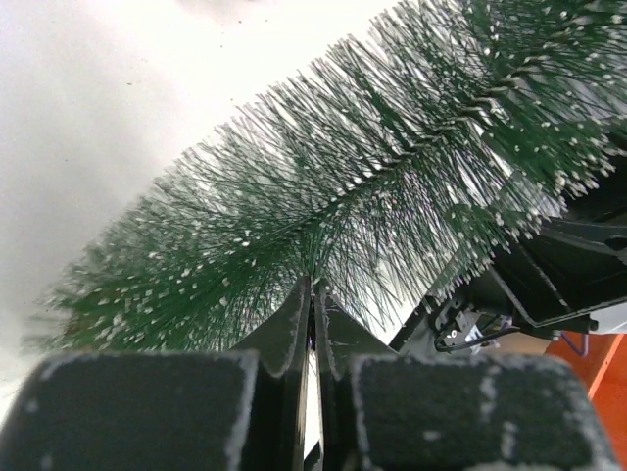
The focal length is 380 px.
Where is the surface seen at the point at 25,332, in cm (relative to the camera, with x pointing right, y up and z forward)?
(-20.3, -6.5, 26.4)

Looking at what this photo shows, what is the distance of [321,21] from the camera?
15.60 inches

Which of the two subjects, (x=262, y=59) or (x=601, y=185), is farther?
(x=262, y=59)

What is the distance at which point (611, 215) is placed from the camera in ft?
0.75

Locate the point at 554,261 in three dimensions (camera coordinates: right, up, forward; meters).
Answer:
(0.124, -0.012, 0.198)

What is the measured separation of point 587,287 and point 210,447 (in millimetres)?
222

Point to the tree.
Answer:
(373, 187)

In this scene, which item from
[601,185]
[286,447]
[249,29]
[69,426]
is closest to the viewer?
[69,426]

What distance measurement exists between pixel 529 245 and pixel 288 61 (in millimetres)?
287

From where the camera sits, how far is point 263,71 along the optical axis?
361 mm

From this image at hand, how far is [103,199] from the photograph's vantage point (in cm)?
28.9

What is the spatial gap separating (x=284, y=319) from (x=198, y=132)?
10.67 inches

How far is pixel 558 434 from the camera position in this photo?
3.0 cm

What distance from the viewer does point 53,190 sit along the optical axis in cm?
27.1

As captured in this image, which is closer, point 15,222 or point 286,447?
point 286,447

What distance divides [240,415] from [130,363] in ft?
0.04

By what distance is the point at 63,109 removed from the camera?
10.76 inches

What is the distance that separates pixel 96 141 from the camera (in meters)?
0.29
